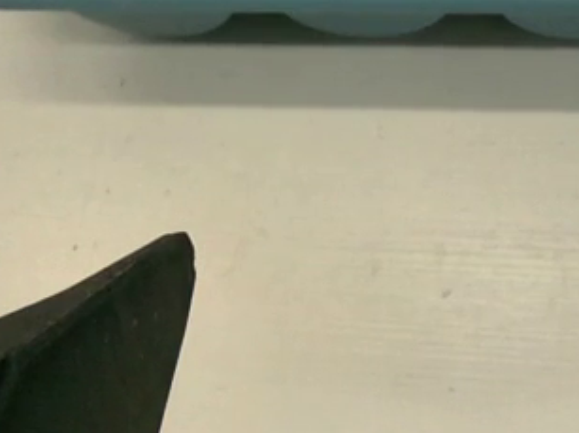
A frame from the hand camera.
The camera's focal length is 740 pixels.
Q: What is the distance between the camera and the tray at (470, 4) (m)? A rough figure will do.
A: It's roughly 0.32 meters from the lens.
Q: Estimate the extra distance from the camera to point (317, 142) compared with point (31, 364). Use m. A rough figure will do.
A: 0.32 meters farther.
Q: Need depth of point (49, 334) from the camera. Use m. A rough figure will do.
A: 0.10 meters from the camera.
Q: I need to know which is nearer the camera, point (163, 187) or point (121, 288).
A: Point (121, 288) is closer.
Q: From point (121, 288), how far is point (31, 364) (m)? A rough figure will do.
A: Close to 0.03 meters.
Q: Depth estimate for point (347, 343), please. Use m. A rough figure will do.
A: Somewhere near 0.38 meters.
